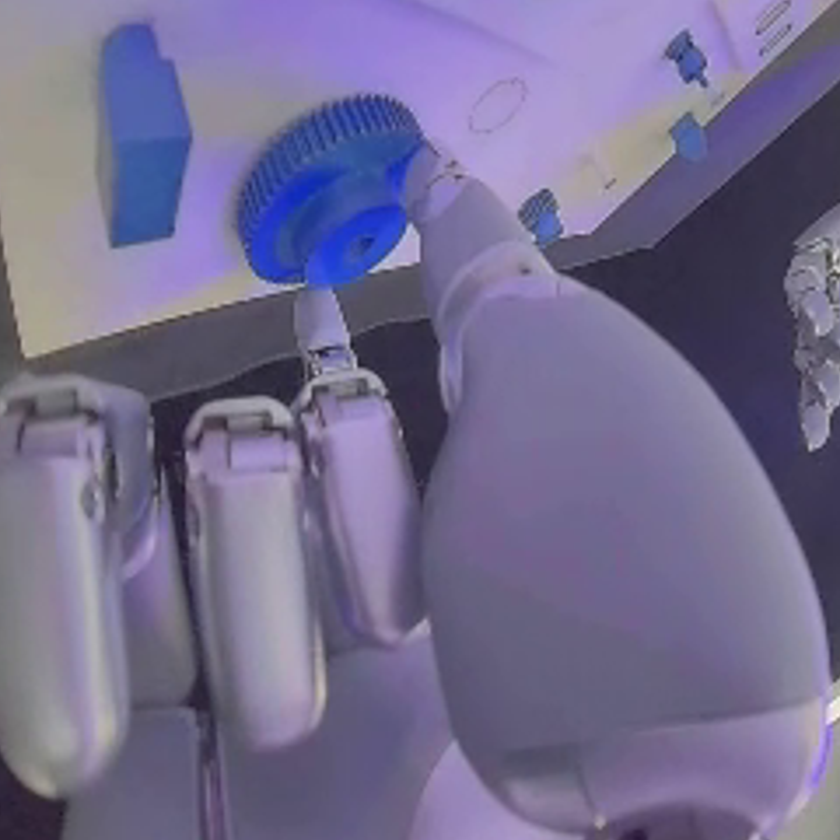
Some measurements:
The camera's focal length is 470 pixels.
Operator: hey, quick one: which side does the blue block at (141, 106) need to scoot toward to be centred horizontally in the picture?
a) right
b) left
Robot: a)
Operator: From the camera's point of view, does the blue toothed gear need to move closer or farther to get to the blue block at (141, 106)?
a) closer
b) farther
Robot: a)
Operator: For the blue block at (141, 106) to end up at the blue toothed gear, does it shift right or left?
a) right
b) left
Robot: a)
